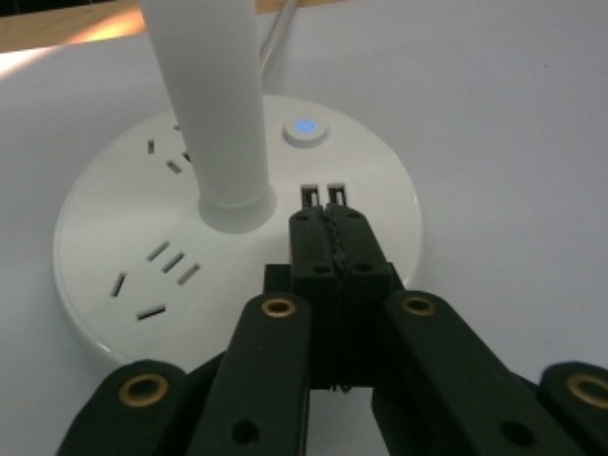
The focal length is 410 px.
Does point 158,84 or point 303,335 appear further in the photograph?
point 158,84

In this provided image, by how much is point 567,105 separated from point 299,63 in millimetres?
137

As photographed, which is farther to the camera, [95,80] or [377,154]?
[95,80]

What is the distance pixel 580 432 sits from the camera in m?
0.052

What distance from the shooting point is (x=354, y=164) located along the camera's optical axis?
14.2 cm

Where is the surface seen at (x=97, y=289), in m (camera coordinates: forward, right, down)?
(0.114, -0.058, 0.017)

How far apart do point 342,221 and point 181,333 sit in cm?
5.1

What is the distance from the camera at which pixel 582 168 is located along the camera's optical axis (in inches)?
7.14

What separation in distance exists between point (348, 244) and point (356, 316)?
0.016 m

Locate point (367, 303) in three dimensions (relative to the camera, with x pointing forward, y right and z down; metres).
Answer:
(0.077, 0.012, 0.014)

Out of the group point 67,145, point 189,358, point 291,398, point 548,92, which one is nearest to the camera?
point 291,398

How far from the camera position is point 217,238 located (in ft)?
0.403

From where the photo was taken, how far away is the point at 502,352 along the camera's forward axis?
0.437 feet

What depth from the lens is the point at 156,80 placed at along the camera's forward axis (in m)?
0.221

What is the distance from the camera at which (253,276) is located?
115 mm

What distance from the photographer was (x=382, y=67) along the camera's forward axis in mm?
226

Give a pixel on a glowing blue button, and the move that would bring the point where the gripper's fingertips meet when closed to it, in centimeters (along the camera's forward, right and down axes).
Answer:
(306,130), offset (3.4, -0.3, -4.3)
